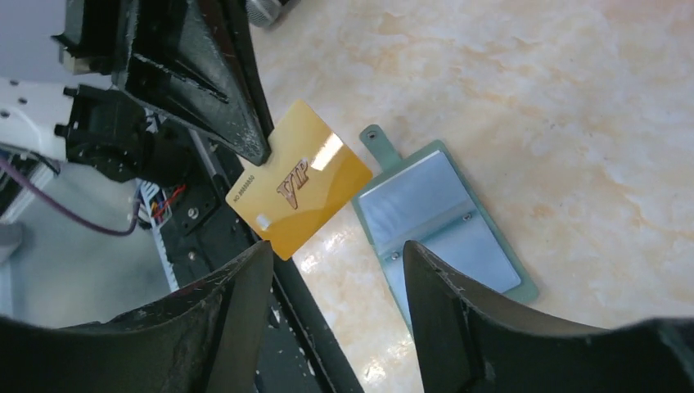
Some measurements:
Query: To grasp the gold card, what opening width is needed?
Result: 4.6cm.
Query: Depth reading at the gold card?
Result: 19.2cm.
